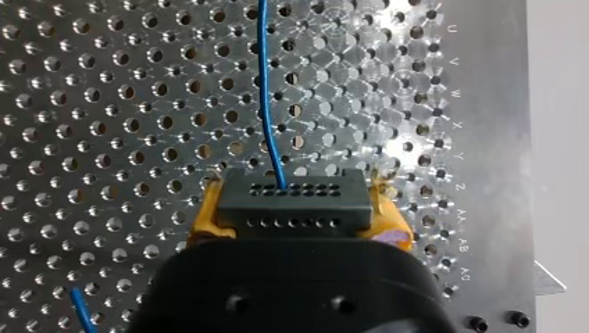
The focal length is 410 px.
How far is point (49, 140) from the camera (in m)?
0.252
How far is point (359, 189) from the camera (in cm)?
11.8
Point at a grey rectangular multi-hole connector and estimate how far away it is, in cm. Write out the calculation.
Location: (321, 208)
Endpoints: (220, 203), (370, 203)
Size in the image = 370 - 220 = 150 px
Physical size ~ 4.0 cm
Distance from the camera = focal length * physical size / size in the image = 410 * 4.0 / 150 = 10.9 cm
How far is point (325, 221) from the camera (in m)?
0.111
